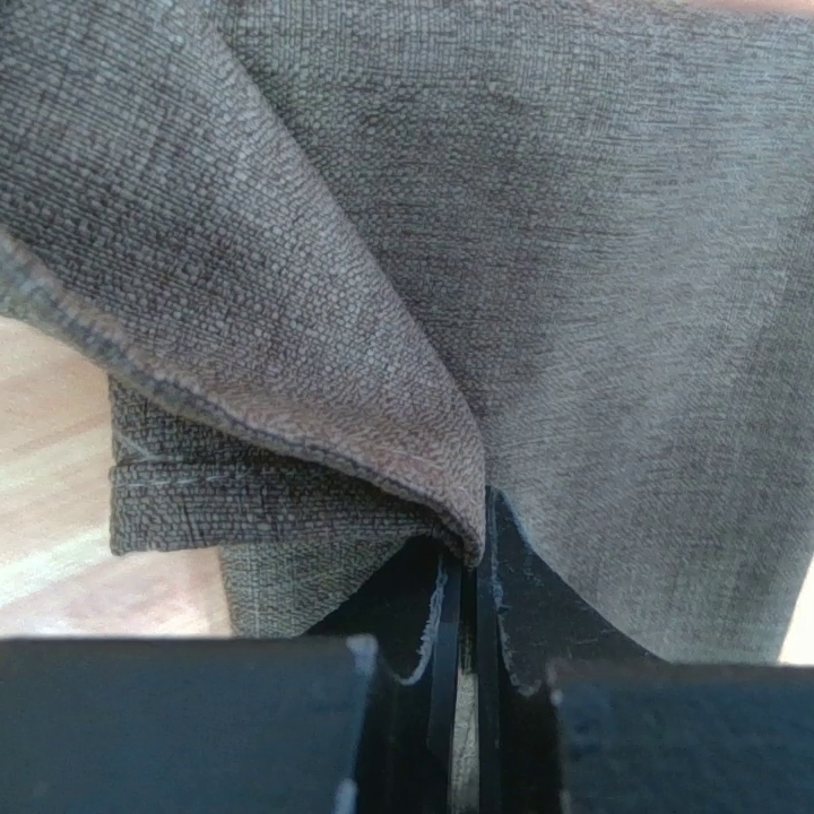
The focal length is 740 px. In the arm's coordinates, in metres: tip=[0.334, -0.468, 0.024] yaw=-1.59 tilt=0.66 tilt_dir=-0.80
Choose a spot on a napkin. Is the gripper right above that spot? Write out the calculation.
Napkin: at (623, 254)
Going straight down, the gripper lands at: (449, 487)
Offset right in the picture ≈ 0.039 m
Offset up in the picture ≈ 0.047 m
Picture right, in the arm's axes = (cos(yaw), sin(yaw)) = (cos(-1.59), sin(-1.59)) = (-0.019, -1.000)
Picture up, in the arm's axes = (-sin(yaw), cos(yaw)) = (1.000, -0.019)
Move = offset right × picture right + offset up × picture up = 0.039 × (-0.019, -1.000) + 0.047 × (1.000, -0.019) = (0.046, -0.040) m
Target = tip + move = (0.334, -0.468) + (0.046, -0.040) = (0.380, -0.508) m
Distance to move = √(0.046² + (-0.040)²) = 0.061 m
Lined up (within 0.02 m)? 0.061 ≥ 0.02, so no
